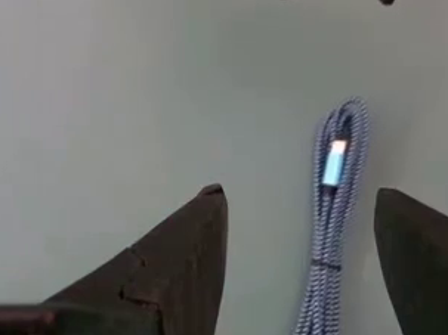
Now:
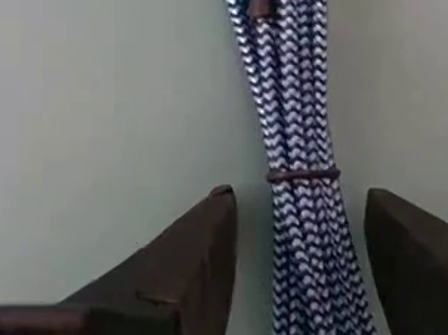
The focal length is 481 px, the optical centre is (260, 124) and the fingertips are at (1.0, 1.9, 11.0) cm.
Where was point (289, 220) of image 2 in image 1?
[315, 287]
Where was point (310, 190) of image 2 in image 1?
[327, 273]
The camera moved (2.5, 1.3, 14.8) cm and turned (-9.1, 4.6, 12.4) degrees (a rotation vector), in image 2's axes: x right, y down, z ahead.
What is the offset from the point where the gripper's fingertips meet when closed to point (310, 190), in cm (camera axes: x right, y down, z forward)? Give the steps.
Same point in image 1: (327, 273)
Lens distortion: too large to triangulate
Depth ≈ 9.8 cm
Right of the camera = (x − centre x) × depth ÷ focal length = (310 − 260) × 9.8 ÷ 481 = 1.0 cm
Down from the camera = (y − centre y) × depth ÷ focal length = (190 − 124) × 9.8 ÷ 481 = 1.3 cm
From the fingertips = (right, down, depth) − fingertips = (1.0, 1.3, 9.8) − (1.0, 1.9, 11.0) = (0.0, -0.6, -1.2) cm
Between the fingers? yes
